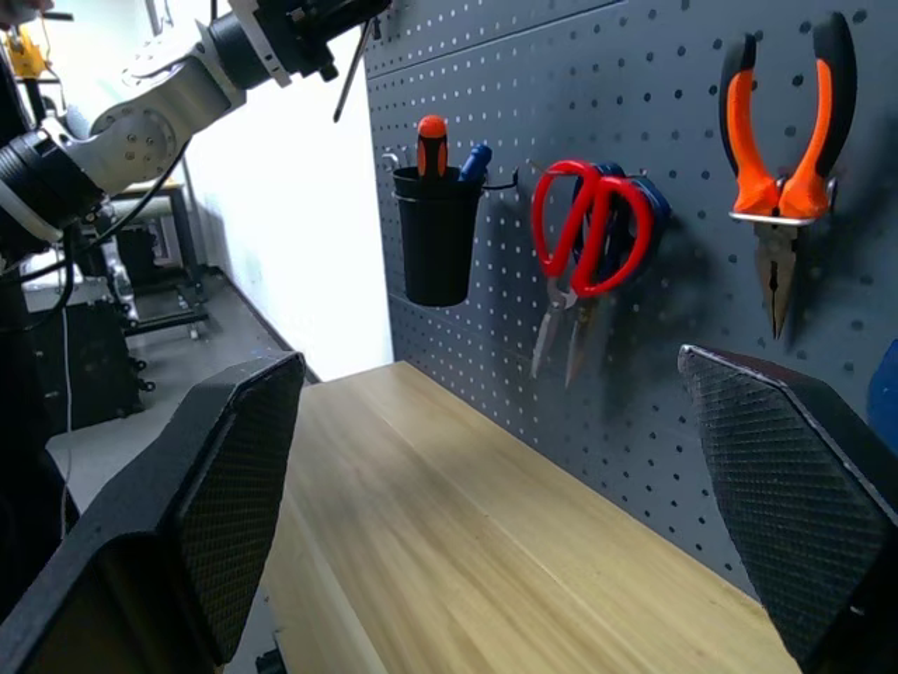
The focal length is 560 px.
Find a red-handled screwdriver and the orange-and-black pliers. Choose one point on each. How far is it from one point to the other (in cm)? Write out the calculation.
Red-handled screwdriver: at (431, 127), depth ≈ 41.1 cm
Orange-and-black pliers: at (803, 200), depth ≈ 25.3 cm
Offset in the image plane ≈ 19.8 cm
Depth offset = 41.1 - 25.3 = 15.8 cm
Straight-line distance = √(offset in the image plane² + depth offset²) = √(19.8² + 15.8²) = 25.3 cm
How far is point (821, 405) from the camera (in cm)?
7.1
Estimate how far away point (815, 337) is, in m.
0.291
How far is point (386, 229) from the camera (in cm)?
77.7
